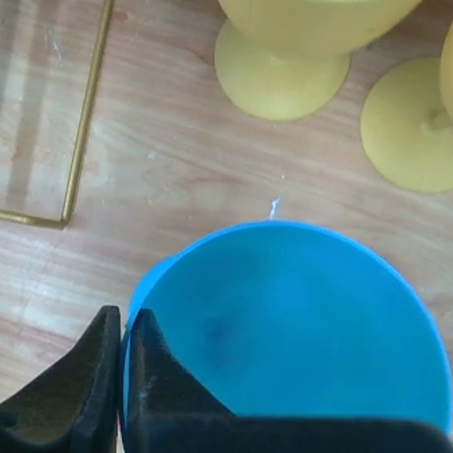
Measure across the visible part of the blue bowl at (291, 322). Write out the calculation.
True size ≈ 7.9 cm
Opposite edges: (128, 308), (436, 332)
Size in pixels = √((436 − 128)² + (332 − 308)²) = 309 px
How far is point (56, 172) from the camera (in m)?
0.32
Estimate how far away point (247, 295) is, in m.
0.17
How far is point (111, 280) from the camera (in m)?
0.32
